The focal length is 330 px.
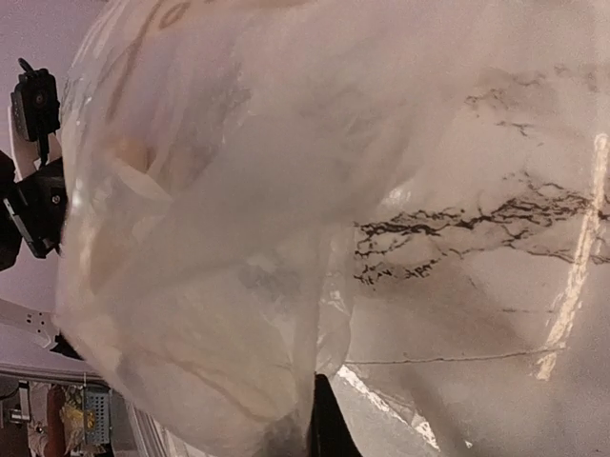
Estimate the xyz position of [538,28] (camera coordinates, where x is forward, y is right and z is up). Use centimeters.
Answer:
(7.3, 7.8, 6.4)

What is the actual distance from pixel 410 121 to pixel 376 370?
92 mm

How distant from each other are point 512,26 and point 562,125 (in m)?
0.042

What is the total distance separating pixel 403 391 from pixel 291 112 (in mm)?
155

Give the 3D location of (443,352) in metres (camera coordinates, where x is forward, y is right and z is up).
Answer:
(0.089, 0.045, -0.039)

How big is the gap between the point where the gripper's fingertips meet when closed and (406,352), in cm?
3.7

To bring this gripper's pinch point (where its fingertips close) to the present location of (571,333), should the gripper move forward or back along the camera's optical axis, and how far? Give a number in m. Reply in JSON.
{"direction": "back", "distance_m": 0.034}

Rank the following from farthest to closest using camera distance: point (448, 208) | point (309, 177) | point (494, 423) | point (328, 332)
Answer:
point (309, 177), point (328, 332), point (448, 208), point (494, 423)

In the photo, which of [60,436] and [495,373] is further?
[60,436]

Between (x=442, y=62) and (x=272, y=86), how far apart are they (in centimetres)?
13.3

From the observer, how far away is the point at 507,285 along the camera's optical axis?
0.077m

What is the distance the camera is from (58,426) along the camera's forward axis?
2.471 feet

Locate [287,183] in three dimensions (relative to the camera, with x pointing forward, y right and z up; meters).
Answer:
(0.174, -0.005, 0.023)

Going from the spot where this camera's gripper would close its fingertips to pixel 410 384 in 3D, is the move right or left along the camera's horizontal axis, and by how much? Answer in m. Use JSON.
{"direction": "right", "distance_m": 0.036}

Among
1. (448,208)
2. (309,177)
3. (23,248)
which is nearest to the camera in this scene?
(448,208)

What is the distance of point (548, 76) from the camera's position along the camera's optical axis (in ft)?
0.234

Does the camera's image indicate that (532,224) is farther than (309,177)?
No

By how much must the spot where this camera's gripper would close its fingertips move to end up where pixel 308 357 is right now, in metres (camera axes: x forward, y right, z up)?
(0.041, 0.004, -0.005)

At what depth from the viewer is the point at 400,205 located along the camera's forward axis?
113 millimetres

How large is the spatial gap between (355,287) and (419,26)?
0.112m

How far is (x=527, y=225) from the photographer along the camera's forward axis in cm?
7.5

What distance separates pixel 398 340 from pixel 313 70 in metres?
0.147

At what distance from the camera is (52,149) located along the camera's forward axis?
0.730ft

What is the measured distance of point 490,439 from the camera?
2.72 inches

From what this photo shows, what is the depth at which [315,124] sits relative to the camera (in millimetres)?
163

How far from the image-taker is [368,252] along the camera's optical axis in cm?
12.2

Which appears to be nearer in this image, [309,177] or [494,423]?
[494,423]
